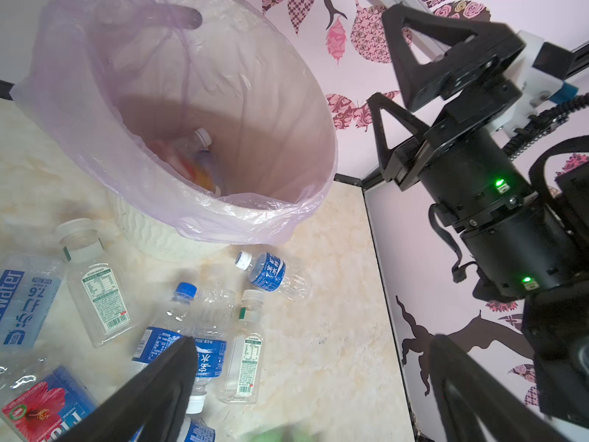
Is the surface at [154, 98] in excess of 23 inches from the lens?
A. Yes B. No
B.

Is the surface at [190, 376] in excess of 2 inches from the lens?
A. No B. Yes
B.

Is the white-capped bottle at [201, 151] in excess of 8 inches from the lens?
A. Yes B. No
A.

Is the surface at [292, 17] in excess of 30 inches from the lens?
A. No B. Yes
A.

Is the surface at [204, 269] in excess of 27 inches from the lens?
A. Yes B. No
B.

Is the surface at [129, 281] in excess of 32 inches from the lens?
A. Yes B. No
B.

